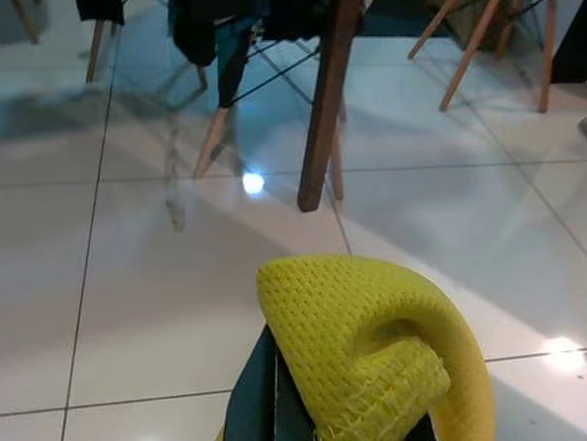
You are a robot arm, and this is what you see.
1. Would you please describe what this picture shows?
A folded yellow cloth is held in front of the camera above a shiny, pale tiled floor, with wooden furniture legs in the background.
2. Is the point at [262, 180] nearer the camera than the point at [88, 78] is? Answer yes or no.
yes
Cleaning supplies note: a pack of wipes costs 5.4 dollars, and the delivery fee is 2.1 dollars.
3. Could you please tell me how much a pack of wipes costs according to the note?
5.4 dollars
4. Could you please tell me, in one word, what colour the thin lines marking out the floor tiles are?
Dark
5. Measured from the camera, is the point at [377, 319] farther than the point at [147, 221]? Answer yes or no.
no
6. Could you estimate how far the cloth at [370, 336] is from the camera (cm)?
I'd estimate 7.5cm.
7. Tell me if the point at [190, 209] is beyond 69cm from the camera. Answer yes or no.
yes
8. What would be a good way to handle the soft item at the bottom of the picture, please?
Keep a firm grip on a fold of the fabric so that it doesn't slip out.
